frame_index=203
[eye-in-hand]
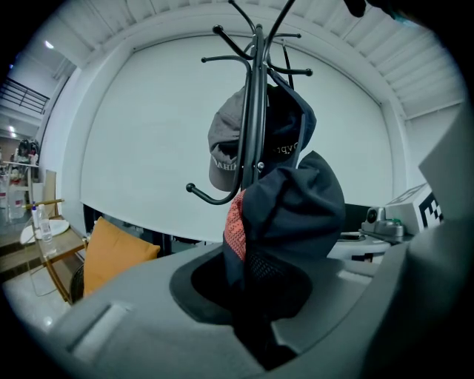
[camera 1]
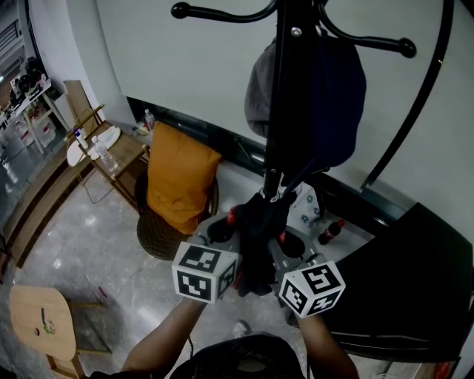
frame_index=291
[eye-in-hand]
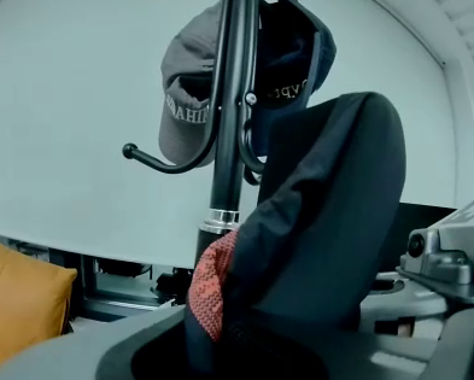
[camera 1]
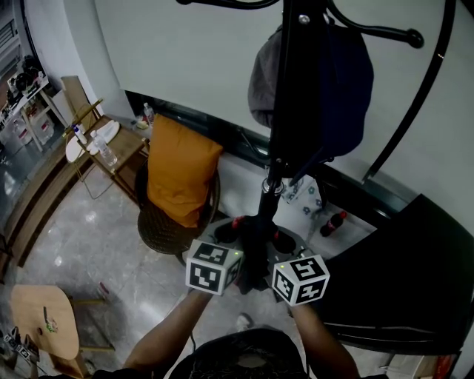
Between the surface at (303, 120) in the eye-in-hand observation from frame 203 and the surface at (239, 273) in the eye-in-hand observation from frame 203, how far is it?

220 mm

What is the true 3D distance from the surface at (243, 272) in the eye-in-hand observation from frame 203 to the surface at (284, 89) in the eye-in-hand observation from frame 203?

285 mm

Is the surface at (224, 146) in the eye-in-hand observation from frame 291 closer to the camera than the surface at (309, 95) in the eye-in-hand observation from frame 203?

Yep

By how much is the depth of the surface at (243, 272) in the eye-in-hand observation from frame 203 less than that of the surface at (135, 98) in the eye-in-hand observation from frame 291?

420 mm

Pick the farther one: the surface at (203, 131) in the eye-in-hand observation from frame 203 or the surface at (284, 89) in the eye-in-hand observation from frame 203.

The surface at (203, 131) in the eye-in-hand observation from frame 203

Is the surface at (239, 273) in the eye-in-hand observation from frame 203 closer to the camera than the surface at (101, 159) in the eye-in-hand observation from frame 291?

Yep

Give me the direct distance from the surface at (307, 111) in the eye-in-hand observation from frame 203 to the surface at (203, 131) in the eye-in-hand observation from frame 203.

539 mm

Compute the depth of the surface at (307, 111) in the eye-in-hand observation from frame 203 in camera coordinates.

150 mm

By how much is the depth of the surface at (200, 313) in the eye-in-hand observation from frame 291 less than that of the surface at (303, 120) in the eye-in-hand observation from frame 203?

74 mm

